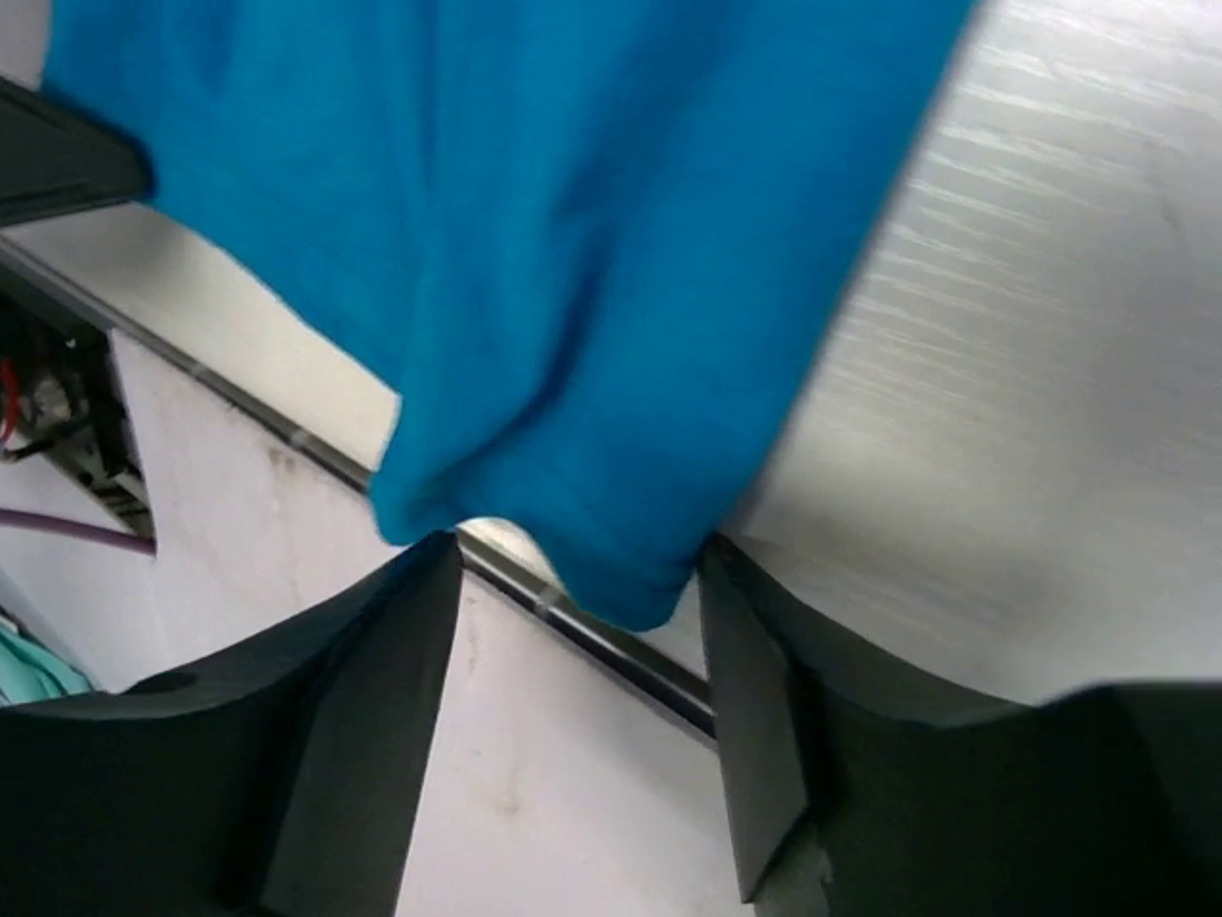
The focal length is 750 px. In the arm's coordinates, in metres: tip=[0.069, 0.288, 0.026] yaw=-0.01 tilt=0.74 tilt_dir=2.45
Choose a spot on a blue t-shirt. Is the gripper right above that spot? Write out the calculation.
Blue t-shirt: pixel (579, 218)
Where the gripper would land: (589, 546)
Error right in the picture ≈ -0.003 m
Error up in the picture ≈ 0.063 m
Picture right, in the arm's axes = (cos(yaw), sin(yaw)) = (cos(-0.01), sin(-0.01)) = (1.000, -0.010)
Picture up, in the arm's axes = (-sin(yaw), cos(yaw)) = (0.010, 1.000)
Move = error right · picture right + error up · picture up = -0.003 · (1.000, -0.010) + 0.063 · (0.010, 1.000) = (-0.002, 0.063) m
New position = tip + move = (0.069, 0.288) + (-0.002, 0.063) = (0.067, 0.351) m
Length of the move = √((-0.002)² + 0.063²) = 0.063 m
Lined up (within 0.02 m)? 0.063 ≥ 0.02, so no
